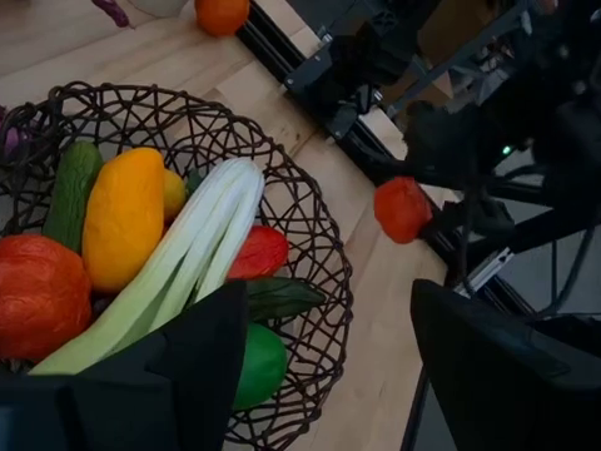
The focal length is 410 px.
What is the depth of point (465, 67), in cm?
335.5
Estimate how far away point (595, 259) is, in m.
3.821
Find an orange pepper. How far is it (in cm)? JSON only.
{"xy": [25, 295], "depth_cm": 23.2}
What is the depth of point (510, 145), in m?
0.391
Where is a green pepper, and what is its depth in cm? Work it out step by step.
Pixel: (263, 365)
Edge pixels: (257, 405), (270, 329)
Span in the image = sqrt((270 - 257)^2 + (405 - 329)^2) = 77 px
Physical span ≈ 6.0 cm
Depth = focal length * physical span / span in the image = 410 * 6.0 / 77 = 31.9 cm
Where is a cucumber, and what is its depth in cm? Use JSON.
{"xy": [75, 188], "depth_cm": 31.8}
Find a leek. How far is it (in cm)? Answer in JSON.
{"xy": [183, 264], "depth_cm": 30.7}
